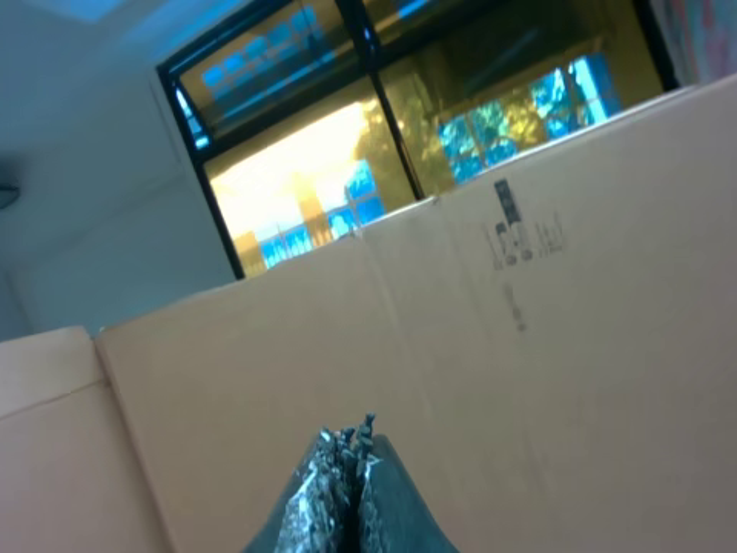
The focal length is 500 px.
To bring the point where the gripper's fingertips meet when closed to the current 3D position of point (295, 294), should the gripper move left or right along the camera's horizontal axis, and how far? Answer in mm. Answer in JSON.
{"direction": "left", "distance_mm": 131}

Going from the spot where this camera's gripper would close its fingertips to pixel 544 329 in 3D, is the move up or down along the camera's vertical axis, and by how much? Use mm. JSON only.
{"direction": "down", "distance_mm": 46}

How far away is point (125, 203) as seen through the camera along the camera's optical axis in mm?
3351

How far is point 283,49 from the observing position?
291.0cm

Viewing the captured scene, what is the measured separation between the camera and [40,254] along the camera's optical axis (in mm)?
3681

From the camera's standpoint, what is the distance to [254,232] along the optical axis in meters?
3.200

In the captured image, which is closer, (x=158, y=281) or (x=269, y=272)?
(x=269, y=272)

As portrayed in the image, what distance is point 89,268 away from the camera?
3.553 metres

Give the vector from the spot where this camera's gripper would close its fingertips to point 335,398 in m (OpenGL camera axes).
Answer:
(-0.059, -0.188, -0.811)

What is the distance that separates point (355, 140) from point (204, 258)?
1.254 m

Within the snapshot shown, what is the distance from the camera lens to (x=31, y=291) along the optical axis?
12.432 ft

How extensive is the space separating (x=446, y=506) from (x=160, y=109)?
3073 mm

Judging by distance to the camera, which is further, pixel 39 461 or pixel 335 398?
pixel 39 461

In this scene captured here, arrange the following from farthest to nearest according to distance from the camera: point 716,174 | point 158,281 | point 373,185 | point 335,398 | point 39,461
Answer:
point 158,281 > point 373,185 > point 39,461 > point 335,398 > point 716,174

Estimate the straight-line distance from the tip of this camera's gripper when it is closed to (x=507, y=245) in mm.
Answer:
703

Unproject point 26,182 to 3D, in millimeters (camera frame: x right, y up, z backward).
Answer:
(-2505, 692, -3578)

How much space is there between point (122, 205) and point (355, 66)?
6.041 ft

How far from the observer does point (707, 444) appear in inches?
27.33

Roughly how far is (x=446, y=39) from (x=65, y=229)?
2915 mm

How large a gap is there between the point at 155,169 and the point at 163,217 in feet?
1.025

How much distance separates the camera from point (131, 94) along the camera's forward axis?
317.0 centimetres

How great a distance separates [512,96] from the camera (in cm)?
255.7

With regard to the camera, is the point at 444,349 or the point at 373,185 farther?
the point at 373,185

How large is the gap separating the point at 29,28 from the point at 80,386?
2.805m

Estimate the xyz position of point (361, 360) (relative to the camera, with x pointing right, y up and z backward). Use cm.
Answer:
(-1.2, -14.7, -87.7)

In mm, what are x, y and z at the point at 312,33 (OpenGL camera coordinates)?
(-323, 1398, -2840)

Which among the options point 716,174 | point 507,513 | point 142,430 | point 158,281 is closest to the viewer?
point 716,174
